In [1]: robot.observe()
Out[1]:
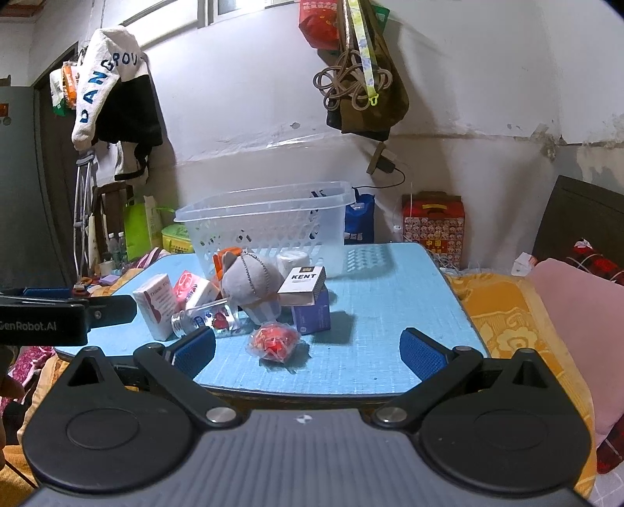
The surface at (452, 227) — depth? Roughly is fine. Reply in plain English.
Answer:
The depth is 1056 mm.
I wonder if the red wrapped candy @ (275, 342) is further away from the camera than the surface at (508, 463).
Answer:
yes
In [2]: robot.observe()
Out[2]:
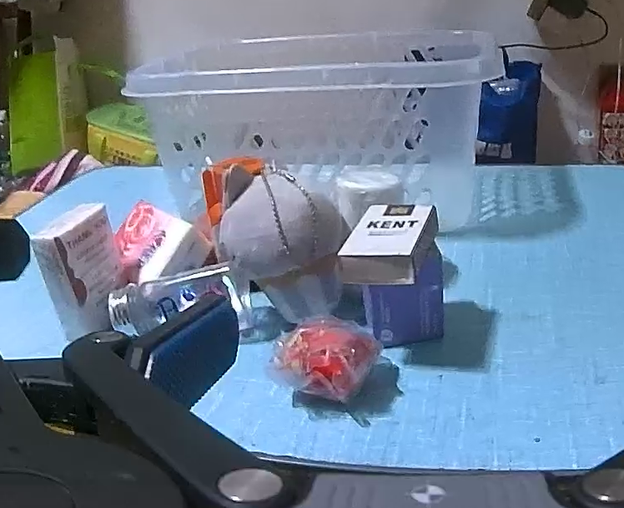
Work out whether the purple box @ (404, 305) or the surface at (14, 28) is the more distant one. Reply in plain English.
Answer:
The surface at (14, 28) is further.
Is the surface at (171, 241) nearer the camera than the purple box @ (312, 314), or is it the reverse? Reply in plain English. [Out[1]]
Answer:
It's the purple box @ (312, 314).
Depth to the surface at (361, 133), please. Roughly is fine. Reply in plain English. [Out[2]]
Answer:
411 mm from the camera.
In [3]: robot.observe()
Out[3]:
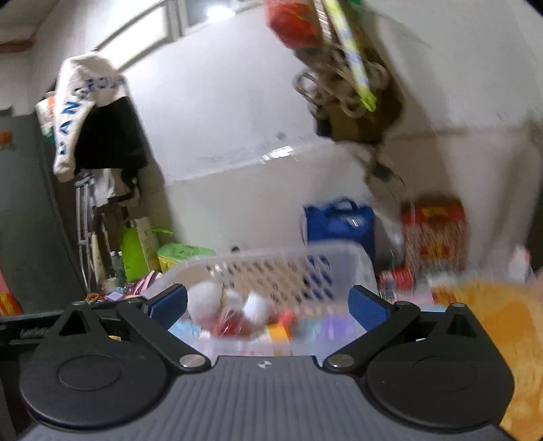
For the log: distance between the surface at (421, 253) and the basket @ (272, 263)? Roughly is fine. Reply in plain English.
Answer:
It comes to 751 mm.
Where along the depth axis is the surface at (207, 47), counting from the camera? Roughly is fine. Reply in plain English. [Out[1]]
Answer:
About 1011 mm.
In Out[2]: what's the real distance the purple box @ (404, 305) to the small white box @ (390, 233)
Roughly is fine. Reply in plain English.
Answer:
Around 43 mm, point to point.
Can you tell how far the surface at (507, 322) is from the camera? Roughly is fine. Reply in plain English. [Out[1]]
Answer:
584 mm from the camera.
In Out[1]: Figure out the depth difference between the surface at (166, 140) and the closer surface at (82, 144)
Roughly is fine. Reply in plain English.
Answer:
About 390 mm further away.
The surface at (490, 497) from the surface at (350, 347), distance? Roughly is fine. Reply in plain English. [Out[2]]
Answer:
I get 229 mm.
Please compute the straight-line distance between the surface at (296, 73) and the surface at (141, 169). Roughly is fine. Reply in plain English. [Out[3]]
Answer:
They're about 870 mm apart.
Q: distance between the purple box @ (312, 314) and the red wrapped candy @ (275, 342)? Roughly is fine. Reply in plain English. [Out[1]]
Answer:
Just about 59 mm.
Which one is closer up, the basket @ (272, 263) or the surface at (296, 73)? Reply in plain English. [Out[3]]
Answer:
Looks like the basket @ (272, 263).
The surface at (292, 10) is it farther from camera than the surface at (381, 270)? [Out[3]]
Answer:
no
